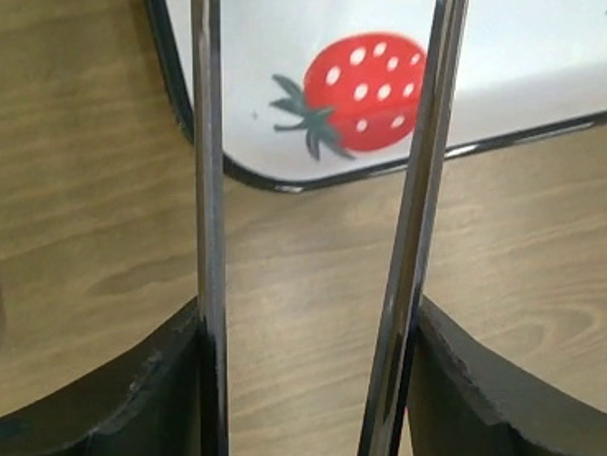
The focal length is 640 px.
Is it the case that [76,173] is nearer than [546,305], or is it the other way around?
[76,173]

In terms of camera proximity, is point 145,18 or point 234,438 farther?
point 234,438

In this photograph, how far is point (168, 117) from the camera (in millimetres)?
250

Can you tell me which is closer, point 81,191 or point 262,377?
point 81,191

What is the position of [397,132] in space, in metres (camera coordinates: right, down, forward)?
(0.037, -0.038, 0.253)

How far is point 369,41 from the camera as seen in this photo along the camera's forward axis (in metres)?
0.250

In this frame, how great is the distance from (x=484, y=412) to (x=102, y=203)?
0.204 m

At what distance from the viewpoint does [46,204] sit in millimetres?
251

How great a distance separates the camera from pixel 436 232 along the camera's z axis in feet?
0.901

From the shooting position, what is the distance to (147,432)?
0.089 meters

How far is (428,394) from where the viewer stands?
0.113 meters

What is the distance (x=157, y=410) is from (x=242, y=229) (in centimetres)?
17.1

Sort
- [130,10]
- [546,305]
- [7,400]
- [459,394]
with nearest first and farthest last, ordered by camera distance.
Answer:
[459,394]
[130,10]
[7,400]
[546,305]

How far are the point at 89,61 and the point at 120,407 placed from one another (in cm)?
18.7

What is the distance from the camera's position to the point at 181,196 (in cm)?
25.7

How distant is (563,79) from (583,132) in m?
0.027

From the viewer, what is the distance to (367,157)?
248 mm

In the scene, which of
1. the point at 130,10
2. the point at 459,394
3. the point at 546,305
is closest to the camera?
the point at 459,394

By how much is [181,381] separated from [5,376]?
187 mm

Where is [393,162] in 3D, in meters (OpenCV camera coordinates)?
(0.035, -0.025, 0.248)

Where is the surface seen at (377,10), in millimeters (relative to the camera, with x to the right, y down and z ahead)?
(29, -84, 248)

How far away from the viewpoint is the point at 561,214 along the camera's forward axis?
0.281 m

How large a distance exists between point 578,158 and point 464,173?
2.05 inches
